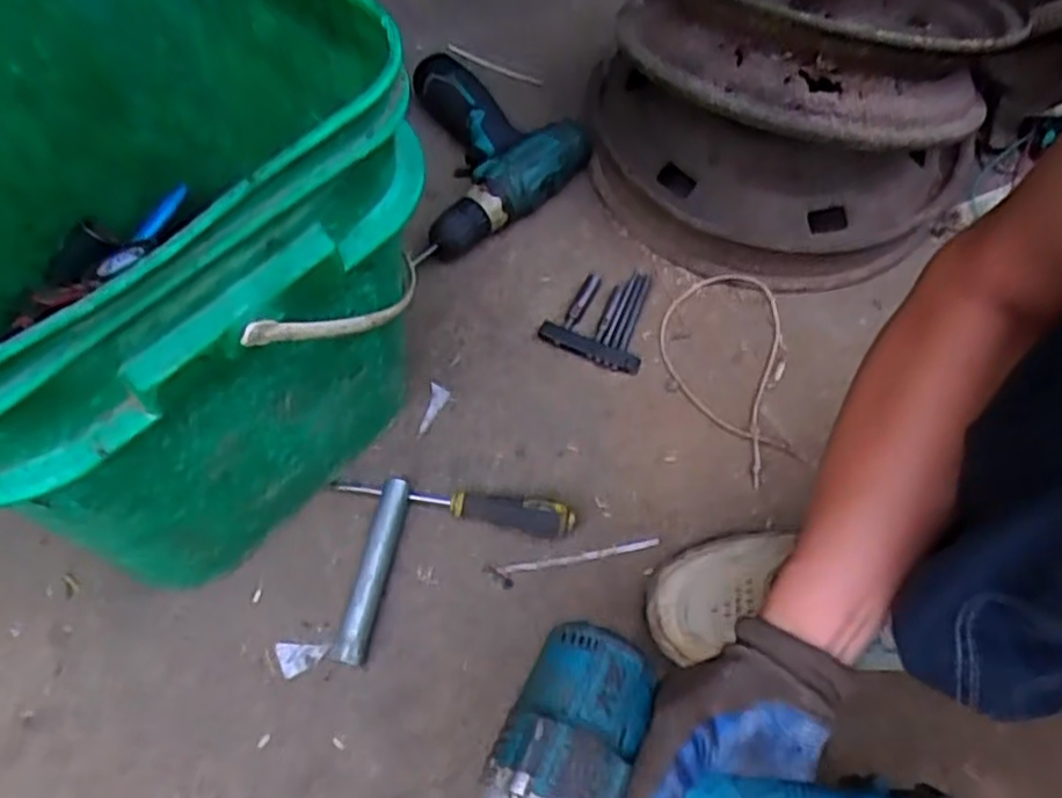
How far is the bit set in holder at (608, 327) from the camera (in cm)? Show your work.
Opposite edges: (538, 335), (650, 275)
Real span across the line of sight ≈ 11.5 cm
Apparent span = √((650 - 538)² + (335 - 275)²) = 127 px
Focal length ≈ 790 px
Depth = focal length · real span / apparent span = 790 · 11.5 / 127 = 71.5 cm
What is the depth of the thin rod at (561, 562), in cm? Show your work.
Opposite edges: (483, 572), (660, 540)
Real span across the line of sight ≈ 13.8 cm
Apparent span = √((660 - 483)² + (572 - 540)²) = 180 px
Depth = focal length · real span / apparent span = 790 · 13.8 / 180 = 60.6 cm
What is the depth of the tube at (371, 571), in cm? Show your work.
Opposite edges: (399, 477), (347, 665)
Real span across the line of sight ≈ 14.6 cm
Apparent span = √((399 - 347)² + (665 - 477)²) = 195 px
Depth = focal length · real span / apparent span = 790 · 14.6 / 195 = 59.1 cm
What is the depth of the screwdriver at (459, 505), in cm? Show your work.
Opposite edges: (330, 488), (576, 523)
Real span across the line of sight ≈ 19.4 cm
Apparent span = √((576 - 330)² + (523 - 488)²) = 248 px
Depth = focal length · real span / apparent span = 790 · 19.4 / 248 = 61.8 cm
